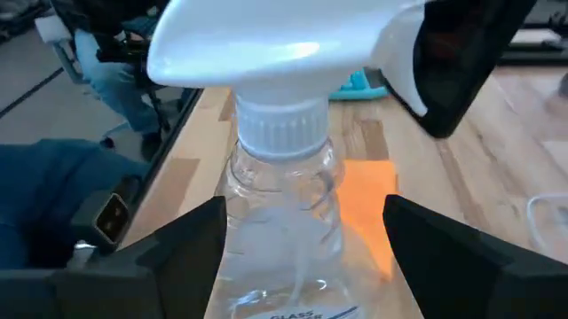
Q: Where along the depth axis is the spot at column 539, row 158, counting from the camera (inches)?
A: 15.1
Q: From where this photo was taken, how far away is the spot at column 548, row 229 (inches)?
A: 12.0
Q: Compute the depth of the spot at column 182, row 132 in camera coordinates. (in inches)
A: 17.9
Q: For this image, determine the depth of the spot at column 548, row 168. (in inches)
A: 14.5
Q: Camera distance of the spot at column 450, row 163 (inches)?
A: 15.1
Q: Looking at this photo, what's the depth of the spot at column 25, row 118 (inches)?
A: 73.2
Q: How far does the spot at column 140, row 175 lie from the point of view of this shot (inches)?
A: 15.2
Q: how far between the spot at column 182, row 132 and the spot at column 25, row 118
(in inches)
A: 82.2
